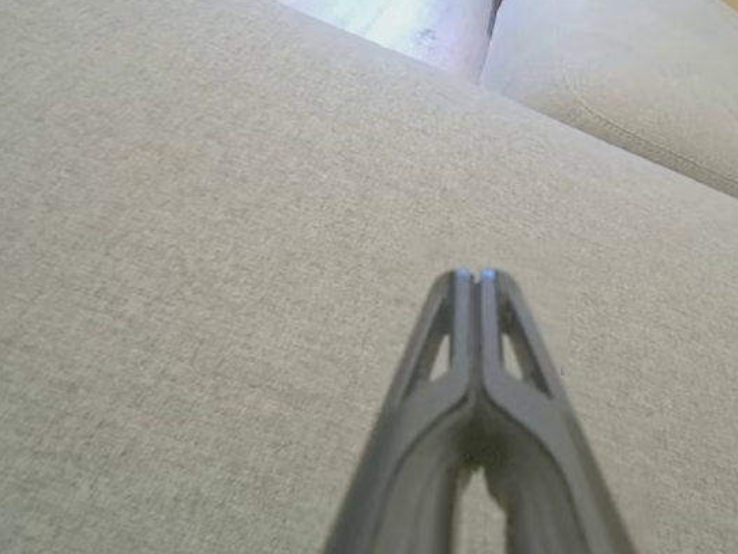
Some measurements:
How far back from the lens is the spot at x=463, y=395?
77 mm.
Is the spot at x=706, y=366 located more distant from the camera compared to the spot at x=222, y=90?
No.
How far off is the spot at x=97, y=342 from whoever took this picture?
196 mm.
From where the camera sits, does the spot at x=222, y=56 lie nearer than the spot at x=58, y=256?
No.
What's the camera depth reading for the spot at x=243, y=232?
242 mm.
